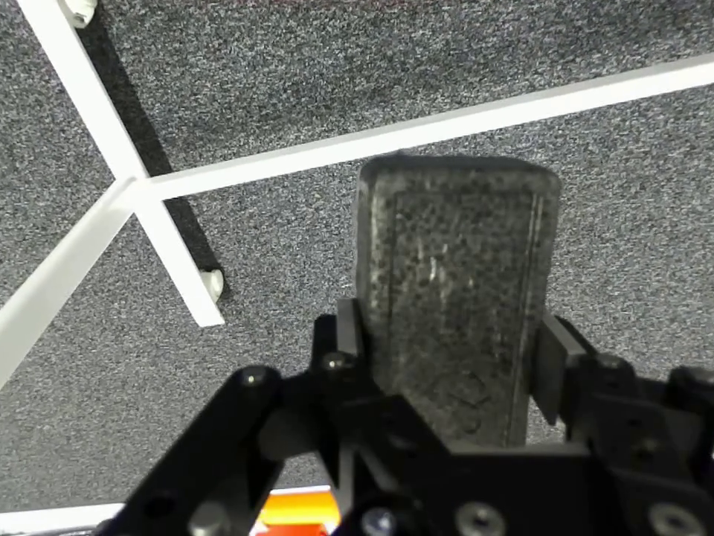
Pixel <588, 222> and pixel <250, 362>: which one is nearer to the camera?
pixel <588, 222>
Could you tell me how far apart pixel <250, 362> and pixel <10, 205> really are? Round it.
66 centimeters
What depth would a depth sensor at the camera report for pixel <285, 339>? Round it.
130 centimeters
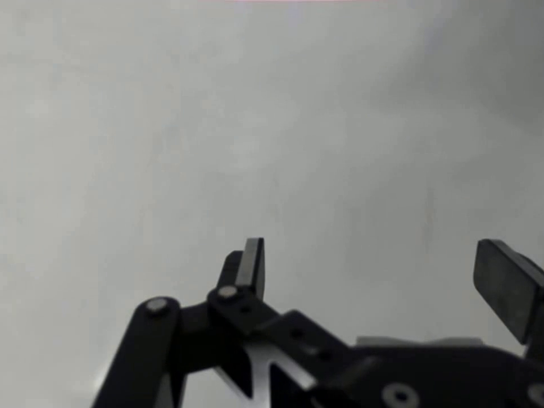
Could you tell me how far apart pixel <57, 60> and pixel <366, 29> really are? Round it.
34 centimeters
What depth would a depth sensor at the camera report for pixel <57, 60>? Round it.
43 centimeters
